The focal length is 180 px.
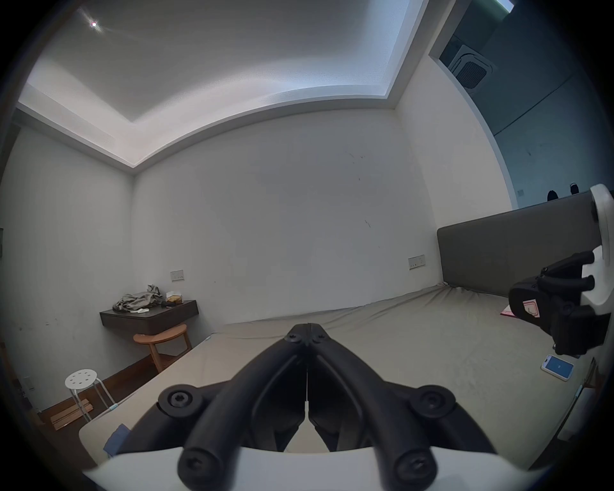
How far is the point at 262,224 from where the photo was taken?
1447 millimetres

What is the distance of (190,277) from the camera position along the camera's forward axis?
144.4 cm

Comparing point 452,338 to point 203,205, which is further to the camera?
point 203,205

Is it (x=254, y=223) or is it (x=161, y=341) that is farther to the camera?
(x=254, y=223)

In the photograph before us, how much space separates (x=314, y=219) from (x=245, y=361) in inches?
43.43

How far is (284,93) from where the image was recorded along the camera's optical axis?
55.82 inches

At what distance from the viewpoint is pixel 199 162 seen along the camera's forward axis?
4.912 ft

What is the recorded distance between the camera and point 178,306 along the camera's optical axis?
118.4 cm

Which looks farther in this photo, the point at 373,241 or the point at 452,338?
the point at 373,241

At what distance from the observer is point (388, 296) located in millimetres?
1380

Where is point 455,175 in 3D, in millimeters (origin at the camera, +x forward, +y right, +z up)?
(1011, 1124, 542)

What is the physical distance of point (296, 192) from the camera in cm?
145.1

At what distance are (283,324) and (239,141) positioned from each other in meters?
1.69

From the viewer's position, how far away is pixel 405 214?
4.631ft

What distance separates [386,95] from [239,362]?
2.47m

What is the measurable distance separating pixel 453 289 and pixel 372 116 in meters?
1.77

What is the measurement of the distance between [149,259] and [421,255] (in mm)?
2681

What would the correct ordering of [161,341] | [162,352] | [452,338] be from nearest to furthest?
[452,338] < [161,341] < [162,352]

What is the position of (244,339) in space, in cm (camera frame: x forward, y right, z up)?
(105.5, -41.3, -61.7)

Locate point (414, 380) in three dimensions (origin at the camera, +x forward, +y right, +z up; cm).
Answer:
(43.5, 36.3, -45.7)

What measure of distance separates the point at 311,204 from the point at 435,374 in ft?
4.44

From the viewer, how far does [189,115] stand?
1407 millimetres

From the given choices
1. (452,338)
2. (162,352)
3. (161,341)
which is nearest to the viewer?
(452,338)
